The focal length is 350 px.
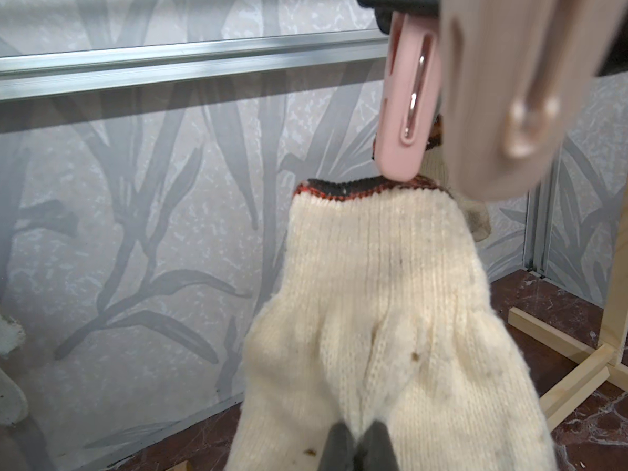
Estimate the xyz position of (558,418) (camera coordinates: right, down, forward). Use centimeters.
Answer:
(26.4, 18.5, 34.7)

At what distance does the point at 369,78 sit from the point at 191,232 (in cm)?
28.9

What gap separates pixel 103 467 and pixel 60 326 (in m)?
0.166

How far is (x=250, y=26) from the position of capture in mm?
402

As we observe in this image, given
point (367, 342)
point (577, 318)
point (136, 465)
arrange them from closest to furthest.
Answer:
point (367, 342) < point (136, 465) < point (577, 318)

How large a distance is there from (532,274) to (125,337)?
0.648 m

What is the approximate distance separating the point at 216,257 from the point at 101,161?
15.1 cm

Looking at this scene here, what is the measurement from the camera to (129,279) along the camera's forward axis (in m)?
0.434

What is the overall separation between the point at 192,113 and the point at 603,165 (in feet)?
1.991

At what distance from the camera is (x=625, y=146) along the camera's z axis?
481mm

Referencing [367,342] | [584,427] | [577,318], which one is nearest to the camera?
[367,342]

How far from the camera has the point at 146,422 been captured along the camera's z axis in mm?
485

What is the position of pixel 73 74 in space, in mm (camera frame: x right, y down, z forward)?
(-202, -128, 335)

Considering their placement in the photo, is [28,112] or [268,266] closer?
[28,112]

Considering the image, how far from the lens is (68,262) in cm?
40.8

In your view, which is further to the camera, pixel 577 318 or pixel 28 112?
pixel 577 318

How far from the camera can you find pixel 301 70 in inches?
16.99

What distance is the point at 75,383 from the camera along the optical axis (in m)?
0.444

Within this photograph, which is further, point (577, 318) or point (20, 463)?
point (577, 318)

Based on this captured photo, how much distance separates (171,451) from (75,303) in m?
0.192

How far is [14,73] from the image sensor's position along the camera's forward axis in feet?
1.064

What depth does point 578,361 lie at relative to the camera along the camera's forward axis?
1.366ft

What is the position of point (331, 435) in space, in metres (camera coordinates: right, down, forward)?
(0.005, 0.047, 0.088)
